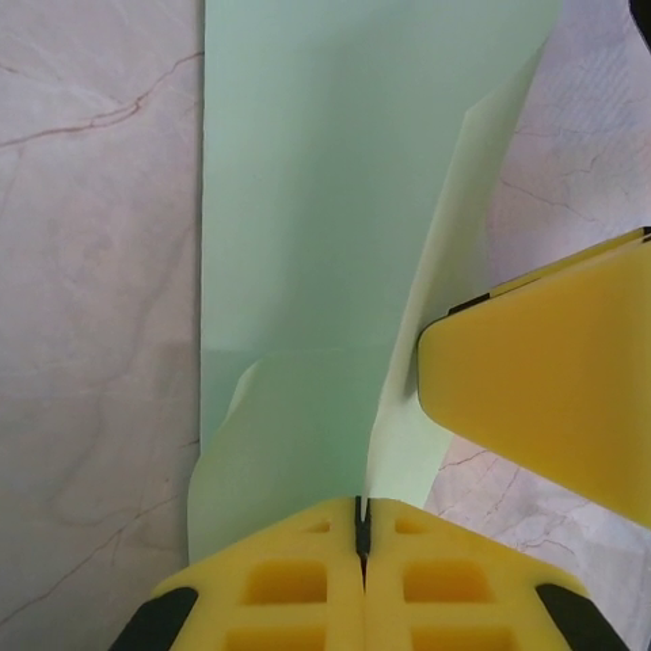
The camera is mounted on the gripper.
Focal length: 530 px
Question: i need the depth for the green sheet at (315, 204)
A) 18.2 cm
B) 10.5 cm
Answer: B

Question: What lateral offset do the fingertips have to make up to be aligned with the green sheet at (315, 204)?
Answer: 0.9 cm to the left

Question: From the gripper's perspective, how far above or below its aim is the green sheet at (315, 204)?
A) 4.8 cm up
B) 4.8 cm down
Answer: A

